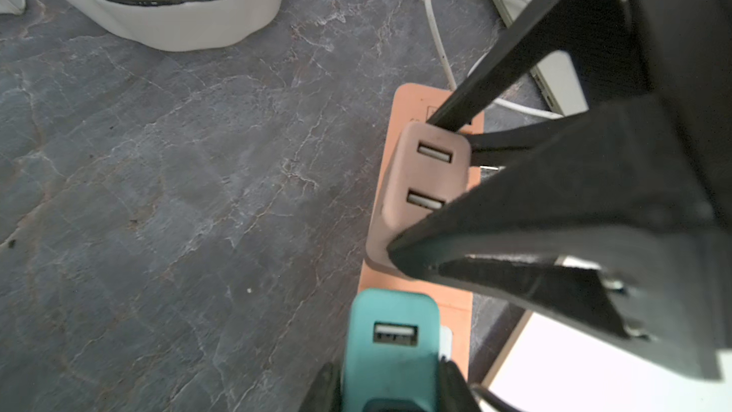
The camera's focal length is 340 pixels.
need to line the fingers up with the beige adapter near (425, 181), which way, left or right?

For the beige adapter near (425, 181), it's right.

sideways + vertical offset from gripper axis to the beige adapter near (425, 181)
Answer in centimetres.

Move the gripper 1.3 centimetres to the right and 4.1 centimetres up.

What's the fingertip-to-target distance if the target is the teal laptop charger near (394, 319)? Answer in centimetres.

That's about 1.6 centimetres.

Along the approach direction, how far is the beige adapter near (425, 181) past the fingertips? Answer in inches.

1.4 inches.

